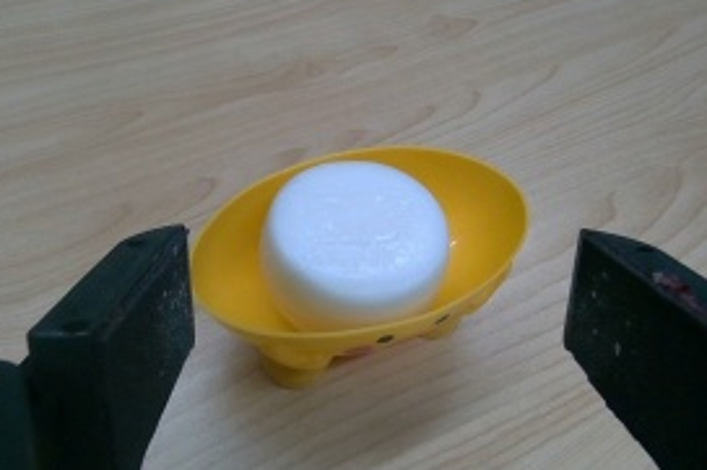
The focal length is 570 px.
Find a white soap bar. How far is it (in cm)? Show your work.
Location: (357, 237)
Edges: (264, 254), (447, 232)
Apparent span = √((447 − 264)² + (254 − 232)²) = 184 px
Real span ≈ 6.2 cm
Distance from the camera = focal length × real span / apparent span = 570 × 6.2 / 184 = 19.2 cm
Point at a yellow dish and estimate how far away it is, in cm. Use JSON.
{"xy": [479, 198], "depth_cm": 22.5}
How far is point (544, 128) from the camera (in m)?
0.323
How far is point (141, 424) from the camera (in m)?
0.077
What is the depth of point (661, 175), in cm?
30.6
